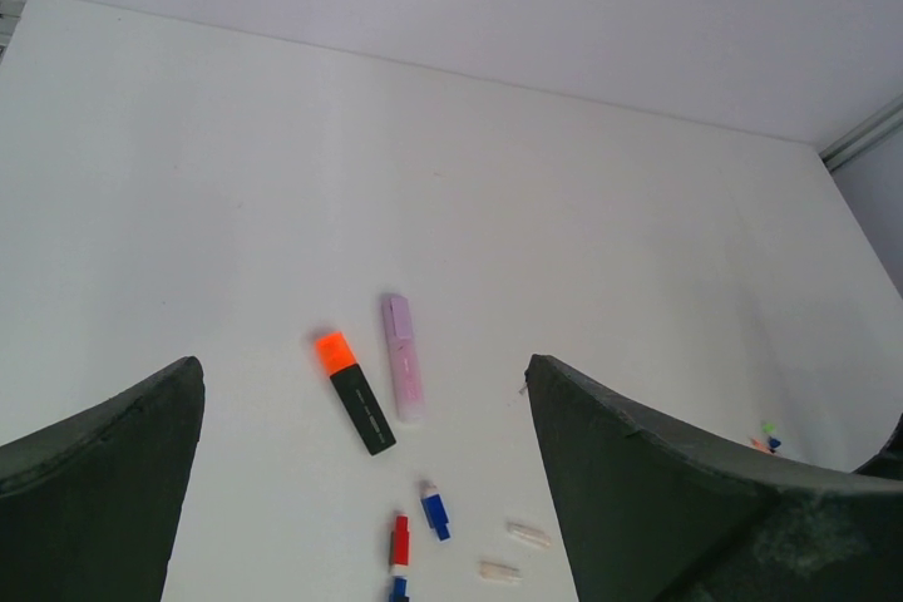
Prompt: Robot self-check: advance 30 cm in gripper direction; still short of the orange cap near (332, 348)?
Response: no

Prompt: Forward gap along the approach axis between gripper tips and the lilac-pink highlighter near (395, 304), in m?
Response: 0.23 m

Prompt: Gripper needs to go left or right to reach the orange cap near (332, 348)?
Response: left

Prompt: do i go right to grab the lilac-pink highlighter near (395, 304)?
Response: yes

